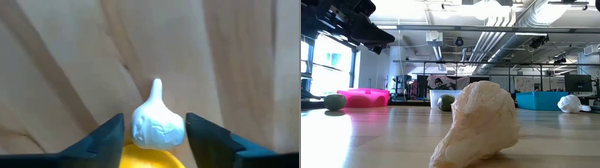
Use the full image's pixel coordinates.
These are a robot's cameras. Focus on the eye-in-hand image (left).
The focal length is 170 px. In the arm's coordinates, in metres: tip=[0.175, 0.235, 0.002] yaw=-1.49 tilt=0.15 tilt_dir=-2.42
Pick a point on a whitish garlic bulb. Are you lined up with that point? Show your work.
Whitish garlic bulb: at (157, 124)
Spot straight below the gripper: (158, 120)
Offset right in the image ≈ -0.004 m
Offset up in the image ≈ 0.011 m, ignoring height (the point only appears below the landing spot because of the viewpoint)
Image right, in the arm's axes = (cos(yaw), sin(yaw)) = (cos(-1.49), sin(-1.49)) = (0.081, -0.997)
Image up, in the arm's axes = (-sin(yaw), cos(yaw)) = (0.997, 0.081)
Move = offset right · image right + offset up · image up = -0.004 · (0.081, -0.997) + 0.011 · (0.997, 0.081) = (0.011, 0.005) m
Goal = tip + move = (0.175, 0.235) + (0.011, 0.005) = (0.186, 0.240) m
Distance to move = √(0.011² + 0.005²) = 0.012 m
Lined up (within 0.02 m)? 0.012 < 0.02, so yes
